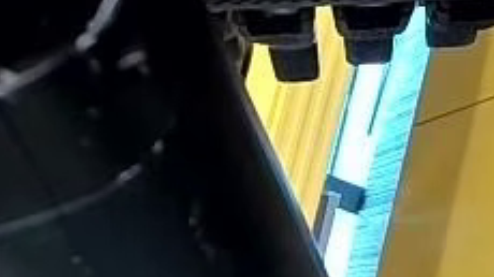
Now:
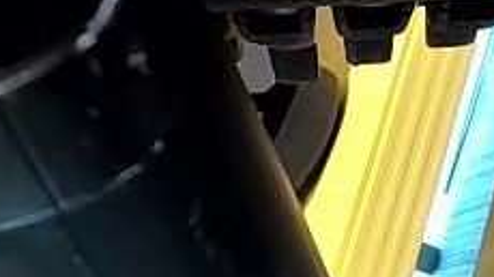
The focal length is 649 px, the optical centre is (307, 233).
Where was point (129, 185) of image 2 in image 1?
on the gripper
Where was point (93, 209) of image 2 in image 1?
on the gripper
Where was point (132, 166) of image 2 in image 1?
on the gripper
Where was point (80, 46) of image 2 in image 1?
on the gripper
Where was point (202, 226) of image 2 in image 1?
on the gripper
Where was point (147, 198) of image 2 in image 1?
on the gripper
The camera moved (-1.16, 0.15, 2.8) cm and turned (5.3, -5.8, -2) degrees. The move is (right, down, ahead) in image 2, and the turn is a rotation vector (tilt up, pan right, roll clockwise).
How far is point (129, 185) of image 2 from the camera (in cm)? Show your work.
Match in image 1: it moves with the camera, so can't triangulate
Estimated depth ~ 5.3 cm
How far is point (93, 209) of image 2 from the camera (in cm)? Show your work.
Match in image 1: it moves with the camera, so can't triangulate
Estimated depth ~ 5.3 cm
